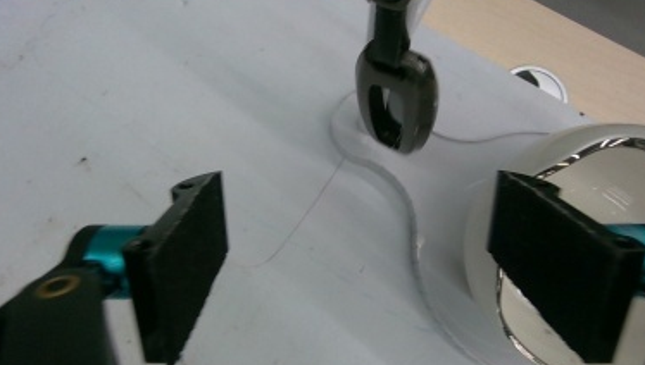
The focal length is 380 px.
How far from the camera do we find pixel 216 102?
0.29 meters

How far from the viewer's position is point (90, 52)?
0.31 meters

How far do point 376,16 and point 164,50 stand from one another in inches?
8.33

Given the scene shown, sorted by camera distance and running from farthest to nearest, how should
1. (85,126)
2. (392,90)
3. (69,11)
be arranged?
(69,11)
(85,126)
(392,90)

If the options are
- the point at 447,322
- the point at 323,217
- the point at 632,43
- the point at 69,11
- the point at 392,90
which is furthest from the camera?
the point at 632,43

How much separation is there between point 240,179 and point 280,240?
5.4 cm

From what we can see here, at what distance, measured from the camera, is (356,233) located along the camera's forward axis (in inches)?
10.49

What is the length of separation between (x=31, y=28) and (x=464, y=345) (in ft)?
1.38

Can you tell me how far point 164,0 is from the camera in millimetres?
315

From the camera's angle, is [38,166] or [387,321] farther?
[38,166]

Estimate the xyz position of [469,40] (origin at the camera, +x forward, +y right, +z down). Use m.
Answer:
(0.321, 0.126, -0.122)

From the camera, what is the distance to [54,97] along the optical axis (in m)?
0.30

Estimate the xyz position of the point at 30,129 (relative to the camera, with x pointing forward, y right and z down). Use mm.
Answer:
(291, -231, -42)

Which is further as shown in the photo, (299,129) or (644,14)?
(644,14)

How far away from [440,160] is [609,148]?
10.8cm

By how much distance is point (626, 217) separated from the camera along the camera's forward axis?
0.704 ft

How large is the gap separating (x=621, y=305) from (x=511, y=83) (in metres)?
0.26

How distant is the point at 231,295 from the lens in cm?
25.8

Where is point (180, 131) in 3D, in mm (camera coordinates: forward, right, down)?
(287, -110, -39)

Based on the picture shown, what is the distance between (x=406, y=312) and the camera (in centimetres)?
25.3

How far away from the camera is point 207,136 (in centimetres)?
28.5

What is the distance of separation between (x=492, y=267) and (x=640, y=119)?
0.23m

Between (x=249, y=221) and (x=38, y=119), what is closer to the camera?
(x=249, y=221)
